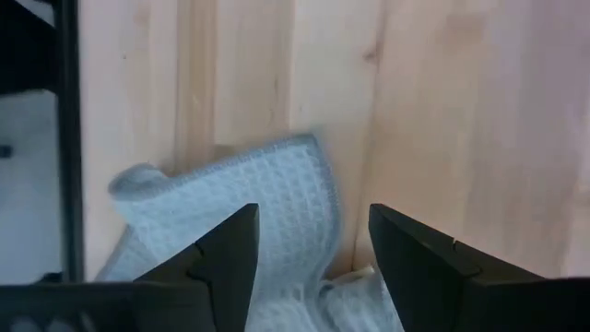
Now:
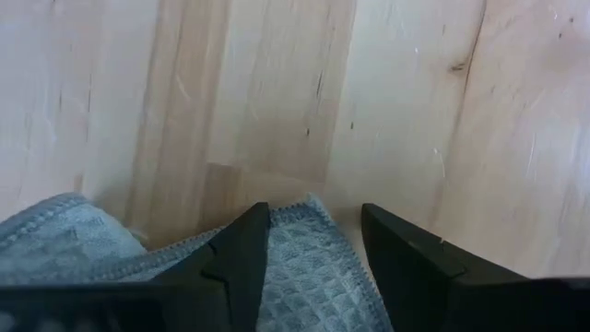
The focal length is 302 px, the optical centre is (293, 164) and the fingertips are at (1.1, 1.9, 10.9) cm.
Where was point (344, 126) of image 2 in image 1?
[295, 109]
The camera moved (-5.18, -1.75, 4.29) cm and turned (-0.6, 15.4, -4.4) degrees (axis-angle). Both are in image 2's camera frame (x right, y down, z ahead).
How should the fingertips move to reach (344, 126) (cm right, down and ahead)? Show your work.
Match in image 1: (295, 109)
Lens distortion: small
Without the rotation = (295, 109) rotated by (0.6, -15.4, 4.4) degrees = (217, 101)
Shift in x = 217 − 344 = -127 px
Pixels from centre = 217 − 293 = -76 px
Depth = (focal length × move right − pixels from centre × move ahead) ÷ shift = (302 × (-5.18) − (-76) × 4.29) ÷ (-127) = (-1564.36 − (-326.04)) ÷ (-127) = -1238.32 ÷ (-127) = 9.8 cm
Right of the camera = (x − centre x) × depth ÷ focal length = (344 − 293) × 9.8 ÷ 302 = 1.7 cm
Down from the camera = (y − centre y) × depth ÷ focal length = (126 − 164) × 9.8 ÷ 302 = -1.2 cm
Offset = (right, down, depth) − fingertips = (1.7, -1.2, 9.8) − (1.1, 1.9, 10.9) = (0.6, -3.1, -1.1) cm
Between the fingers? no
